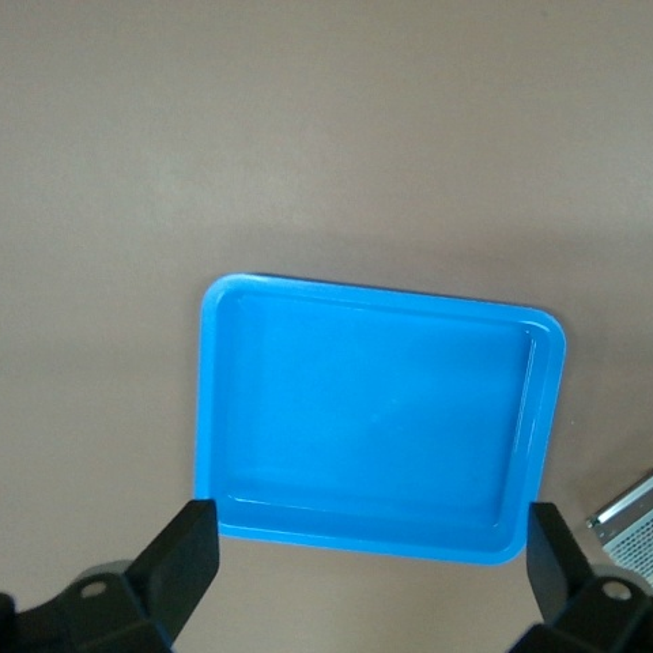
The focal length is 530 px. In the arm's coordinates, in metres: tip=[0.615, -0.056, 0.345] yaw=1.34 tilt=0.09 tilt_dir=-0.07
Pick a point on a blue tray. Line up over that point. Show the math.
Blue tray: at (376, 421)
Going straight down, the gripper lands at: (389, 333)
Offset right in the picture ≈ -0.015 m
Offset up in the picture ≈ -0.089 m
Picture right, in the arm's axes = (cos(yaw), sin(yaw)) = (cos(1.34), sin(1.34)) = (0.229, 0.973)
Picture up, in the arm's axes = (-sin(yaw), cos(yaw)) = (-0.973, 0.229)
Move = offset right · picture right + offset up · picture up = -0.015 · (0.229, 0.973) + (-0.089) · (-0.973, 0.229) = (0.083, -0.035) m
Target = tip + move = (0.615, -0.056) + (0.083, -0.035) = (0.698, -0.091) m
Length of the move = √(0.083² + (-0.035)²) = 0.090 m
Lined up to begin with (within 0.02 m)? 0.090 ≥ 0.02, so no
